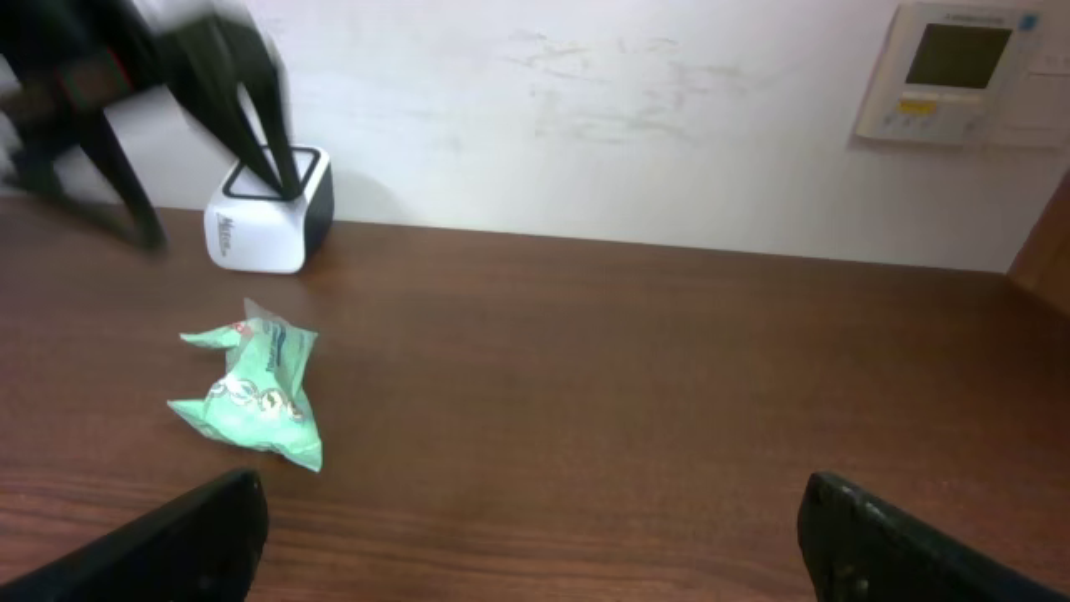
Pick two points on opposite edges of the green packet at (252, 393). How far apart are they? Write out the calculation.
Real size ~ 8.1 cm
Endpoints: (237, 444), (277, 317)
Size in the image = sqrt((277 - 237)**2 + (444 - 317)**2) = 133 px
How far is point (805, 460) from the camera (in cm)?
34.5
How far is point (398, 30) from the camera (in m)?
0.532
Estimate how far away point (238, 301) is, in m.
0.459
